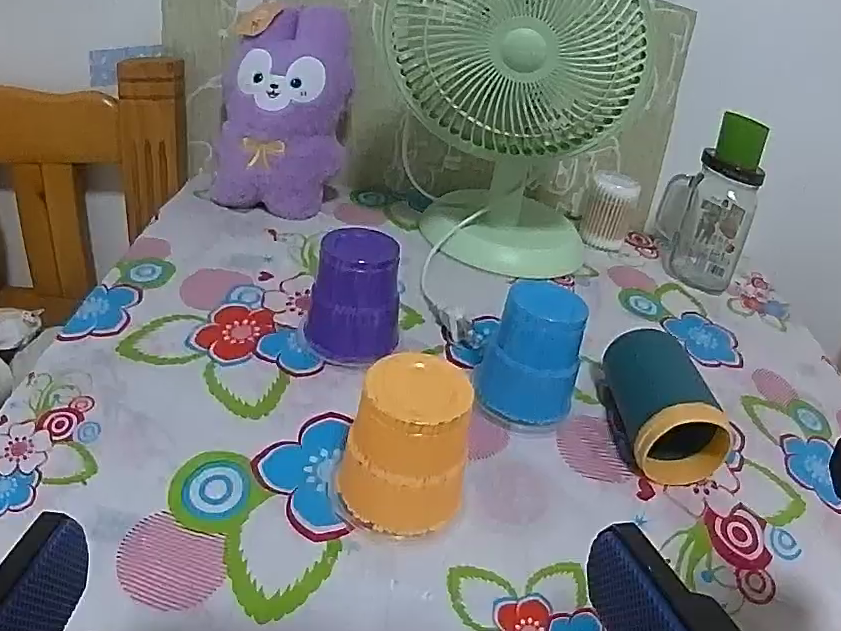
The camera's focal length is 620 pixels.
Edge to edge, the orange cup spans 2.3 inches.
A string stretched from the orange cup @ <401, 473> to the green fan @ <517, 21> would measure 13.1 inches.
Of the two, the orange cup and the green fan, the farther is the green fan.
